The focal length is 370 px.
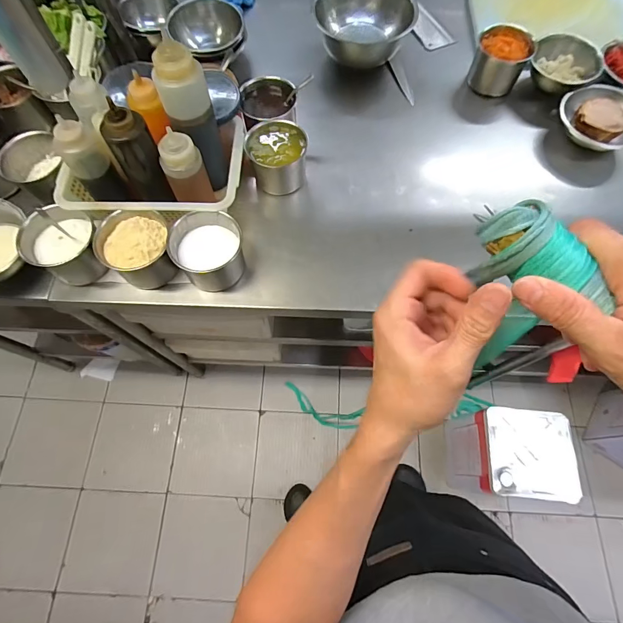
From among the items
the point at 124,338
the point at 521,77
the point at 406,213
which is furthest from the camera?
the point at 124,338

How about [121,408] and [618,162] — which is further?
[121,408]

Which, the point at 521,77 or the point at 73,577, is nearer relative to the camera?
the point at 521,77

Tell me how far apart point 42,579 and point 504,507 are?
1.602 meters

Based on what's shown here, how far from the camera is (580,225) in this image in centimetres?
22.2

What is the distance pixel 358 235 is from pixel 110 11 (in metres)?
0.704

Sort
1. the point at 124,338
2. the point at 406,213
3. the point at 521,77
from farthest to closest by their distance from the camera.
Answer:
the point at 124,338, the point at 521,77, the point at 406,213

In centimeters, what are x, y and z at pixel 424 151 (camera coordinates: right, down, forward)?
(24.9, -35.4, 80.7)

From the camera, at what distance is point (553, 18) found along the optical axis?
0.891 metres

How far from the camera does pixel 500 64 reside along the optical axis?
2.616 ft

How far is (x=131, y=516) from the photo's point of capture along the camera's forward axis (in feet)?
4.184

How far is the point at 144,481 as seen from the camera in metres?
1.313

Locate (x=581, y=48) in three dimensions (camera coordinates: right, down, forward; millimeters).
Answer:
(599, -583, 812)

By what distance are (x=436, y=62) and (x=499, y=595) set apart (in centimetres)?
104.8

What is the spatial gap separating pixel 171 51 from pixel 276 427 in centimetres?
119.5

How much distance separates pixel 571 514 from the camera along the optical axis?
129.2cm

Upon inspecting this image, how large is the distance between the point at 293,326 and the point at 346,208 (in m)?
0.383

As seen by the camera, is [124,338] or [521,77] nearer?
[521,77]

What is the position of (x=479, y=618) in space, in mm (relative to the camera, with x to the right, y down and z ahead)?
(135, 245, 292)

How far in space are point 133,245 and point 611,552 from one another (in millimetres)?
1742

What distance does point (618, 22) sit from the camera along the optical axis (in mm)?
912

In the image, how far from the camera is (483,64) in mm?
809

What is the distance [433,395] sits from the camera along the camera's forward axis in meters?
0.233
